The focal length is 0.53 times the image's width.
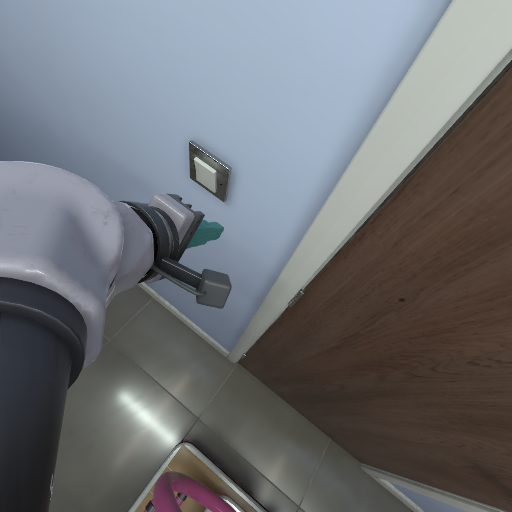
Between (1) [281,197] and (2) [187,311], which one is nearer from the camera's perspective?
(1) [281,197]

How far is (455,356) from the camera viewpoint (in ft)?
1.483

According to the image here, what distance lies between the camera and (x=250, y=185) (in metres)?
0.462

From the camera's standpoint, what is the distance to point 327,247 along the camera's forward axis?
0.435m

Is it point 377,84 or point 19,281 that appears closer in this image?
point 19,281

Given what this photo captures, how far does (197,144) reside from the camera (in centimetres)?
46.5

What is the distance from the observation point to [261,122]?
0.364 m

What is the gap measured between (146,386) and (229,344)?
0.482 metres

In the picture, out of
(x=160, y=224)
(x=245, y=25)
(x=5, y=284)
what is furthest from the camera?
(x=245, y=25)

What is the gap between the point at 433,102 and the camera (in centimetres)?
23.2

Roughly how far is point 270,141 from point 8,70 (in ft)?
2.612

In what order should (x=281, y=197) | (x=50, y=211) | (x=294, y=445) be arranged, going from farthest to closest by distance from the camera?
(x=294, y=445) > (x=281, y=197) > (x=50, y=211)

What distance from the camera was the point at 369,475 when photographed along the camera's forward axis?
1407mm

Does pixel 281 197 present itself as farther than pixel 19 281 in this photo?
Yes

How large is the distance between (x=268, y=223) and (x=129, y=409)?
1.317 meters

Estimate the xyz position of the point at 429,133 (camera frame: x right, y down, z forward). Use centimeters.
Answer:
(15.4, -10.9, 25.1)

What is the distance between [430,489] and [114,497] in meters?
1.245

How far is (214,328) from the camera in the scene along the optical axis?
1300 millimetres

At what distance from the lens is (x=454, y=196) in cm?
28.8

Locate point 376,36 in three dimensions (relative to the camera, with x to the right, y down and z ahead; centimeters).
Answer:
(10.1, -18.3, 23.6)

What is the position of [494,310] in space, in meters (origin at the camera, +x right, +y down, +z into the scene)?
(0.296, 0.068, 0.351)

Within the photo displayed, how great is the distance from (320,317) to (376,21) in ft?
1.705

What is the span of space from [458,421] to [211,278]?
26.01 inches
